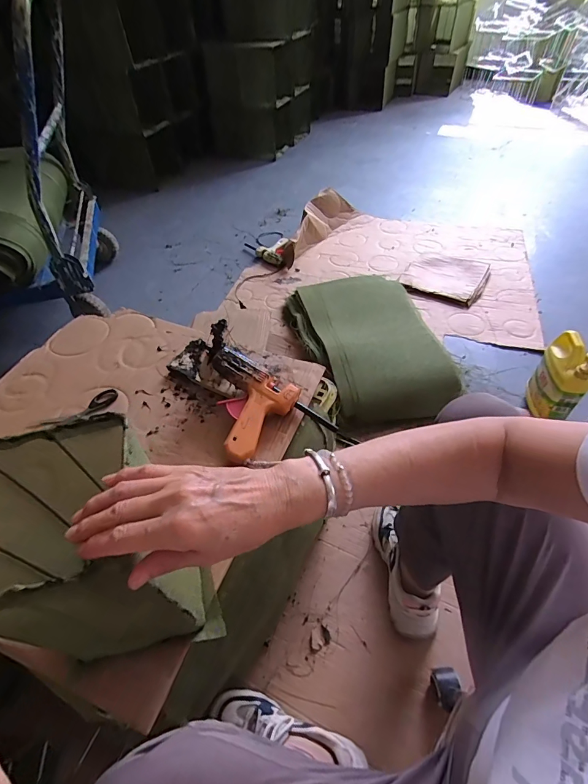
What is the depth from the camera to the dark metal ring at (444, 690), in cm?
65.9
